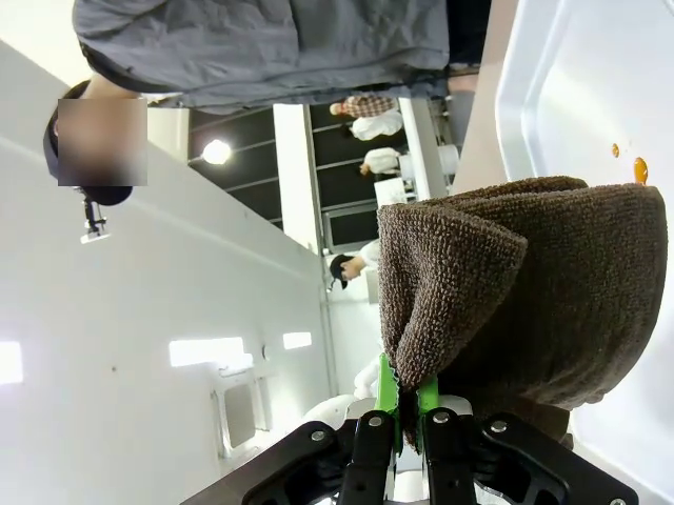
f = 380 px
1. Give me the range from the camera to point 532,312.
11.1 cm
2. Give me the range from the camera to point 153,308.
225.3 cm
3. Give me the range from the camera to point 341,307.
583.7 cm
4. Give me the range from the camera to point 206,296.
290.5 cm
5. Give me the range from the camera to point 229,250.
337.5 cm
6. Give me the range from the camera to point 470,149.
61.9 cm
